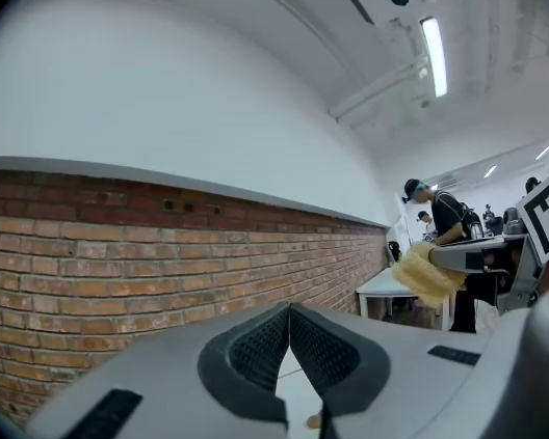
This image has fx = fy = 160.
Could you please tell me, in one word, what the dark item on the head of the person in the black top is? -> Cap
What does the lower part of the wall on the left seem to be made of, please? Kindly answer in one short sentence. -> It seems to be made of bricks.
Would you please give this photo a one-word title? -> Workshop
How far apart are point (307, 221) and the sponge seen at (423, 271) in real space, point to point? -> approximately 89.1 centimetres
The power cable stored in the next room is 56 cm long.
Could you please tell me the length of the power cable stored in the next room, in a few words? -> 56 cm long
